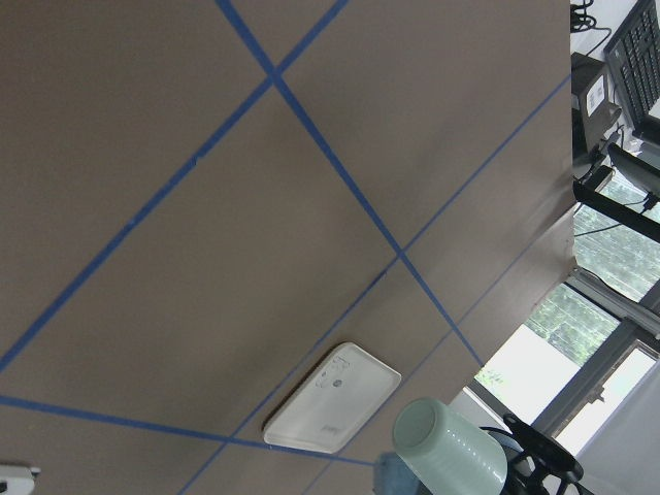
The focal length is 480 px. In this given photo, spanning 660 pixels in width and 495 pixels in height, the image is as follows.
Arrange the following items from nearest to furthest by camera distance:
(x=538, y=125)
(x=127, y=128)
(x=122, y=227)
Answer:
(x=127, y=128), (x=122, y=227), (x=538, y=125)

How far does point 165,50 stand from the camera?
37.5 centimetres

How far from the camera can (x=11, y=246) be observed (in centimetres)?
38.5

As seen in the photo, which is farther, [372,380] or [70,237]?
[372,380]

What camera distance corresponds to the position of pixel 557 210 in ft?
3.217

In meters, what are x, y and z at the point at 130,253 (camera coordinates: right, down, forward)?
(-0.189, 0.003, 0.454)

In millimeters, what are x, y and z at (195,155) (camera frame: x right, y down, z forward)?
(-124, -87, 440)

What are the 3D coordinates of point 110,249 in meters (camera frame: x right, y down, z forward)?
(-0.201, 0.000, 0.440)

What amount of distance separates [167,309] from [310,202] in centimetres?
19.9

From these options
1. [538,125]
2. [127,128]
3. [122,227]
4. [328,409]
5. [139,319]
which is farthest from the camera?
[328,409]

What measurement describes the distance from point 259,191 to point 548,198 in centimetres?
65.5

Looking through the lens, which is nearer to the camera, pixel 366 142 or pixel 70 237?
pixel 70 237

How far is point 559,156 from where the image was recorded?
34.27 inches

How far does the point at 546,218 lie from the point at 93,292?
844mm

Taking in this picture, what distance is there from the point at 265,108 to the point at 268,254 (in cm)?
17.6

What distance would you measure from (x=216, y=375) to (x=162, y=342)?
0.369ft

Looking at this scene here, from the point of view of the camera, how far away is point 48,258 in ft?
1.346

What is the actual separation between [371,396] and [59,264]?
0.628 metres

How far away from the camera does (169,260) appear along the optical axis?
48.5 centimetres

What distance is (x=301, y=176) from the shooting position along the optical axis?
20.85 inches

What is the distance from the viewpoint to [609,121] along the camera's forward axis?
1174 mm

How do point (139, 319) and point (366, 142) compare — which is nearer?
point (139, 319)

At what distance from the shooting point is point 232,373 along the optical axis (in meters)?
0.647
